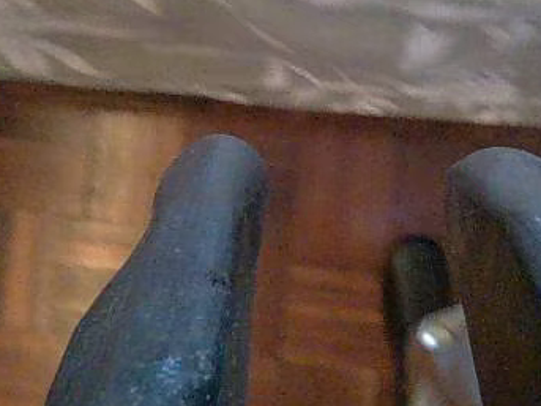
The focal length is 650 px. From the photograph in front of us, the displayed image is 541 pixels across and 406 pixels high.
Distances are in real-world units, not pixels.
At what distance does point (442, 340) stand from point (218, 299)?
13.52 inches

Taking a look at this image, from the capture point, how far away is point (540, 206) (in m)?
0.077

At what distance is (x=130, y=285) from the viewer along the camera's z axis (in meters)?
0.068

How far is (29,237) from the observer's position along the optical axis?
0.705 metres

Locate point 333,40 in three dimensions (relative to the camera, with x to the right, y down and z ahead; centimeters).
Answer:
(3.9, -9.9, 37.8)

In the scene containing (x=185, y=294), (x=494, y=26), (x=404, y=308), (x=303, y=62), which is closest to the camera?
(x=185, y=294)

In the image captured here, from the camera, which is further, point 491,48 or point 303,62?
point 303,62

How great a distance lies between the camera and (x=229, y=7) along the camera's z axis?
1.138ft

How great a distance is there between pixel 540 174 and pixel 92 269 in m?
0.665

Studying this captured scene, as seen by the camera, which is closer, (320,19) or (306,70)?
(320,19)

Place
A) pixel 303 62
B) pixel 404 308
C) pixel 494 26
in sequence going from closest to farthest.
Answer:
1. pixel 494 26
2. pixel 303 62
3. pixel 404 308

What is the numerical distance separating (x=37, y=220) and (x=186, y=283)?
0.681 metres

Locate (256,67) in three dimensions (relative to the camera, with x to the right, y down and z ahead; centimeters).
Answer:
(-0.9, -9.4, 43.7)

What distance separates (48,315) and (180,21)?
45.1 centimetres

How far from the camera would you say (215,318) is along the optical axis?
2.54 inches

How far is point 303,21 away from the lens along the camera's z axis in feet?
1.171

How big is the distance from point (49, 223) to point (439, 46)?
19.15 inches

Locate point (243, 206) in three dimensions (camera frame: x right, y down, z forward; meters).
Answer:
(-0.003, 0.000, 0.084)

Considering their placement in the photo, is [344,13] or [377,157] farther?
[377,157]

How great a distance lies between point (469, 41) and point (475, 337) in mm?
304

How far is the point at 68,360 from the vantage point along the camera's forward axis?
0.065m

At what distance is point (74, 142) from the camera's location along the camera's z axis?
0.688 m

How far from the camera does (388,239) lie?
67.3 cm
